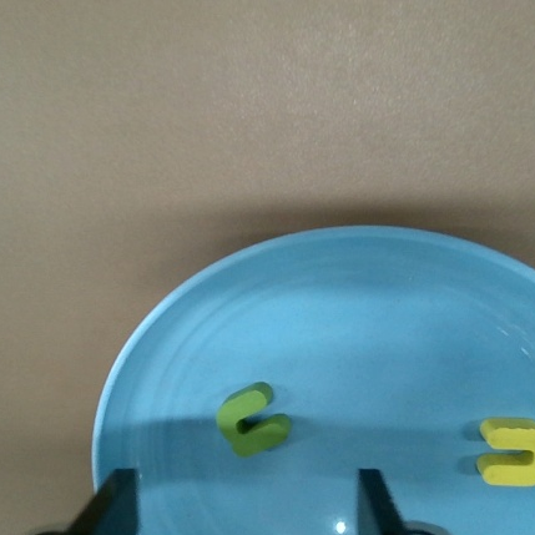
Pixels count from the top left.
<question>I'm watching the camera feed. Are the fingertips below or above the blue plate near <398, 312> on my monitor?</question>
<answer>below</answer>
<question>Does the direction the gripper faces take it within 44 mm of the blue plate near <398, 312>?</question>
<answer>no</answer>
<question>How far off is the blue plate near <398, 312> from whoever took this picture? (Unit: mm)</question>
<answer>166 mm</answer>
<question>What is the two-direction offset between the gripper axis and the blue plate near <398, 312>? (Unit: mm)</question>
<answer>right: 52 mm, up: 59 mm</answer>
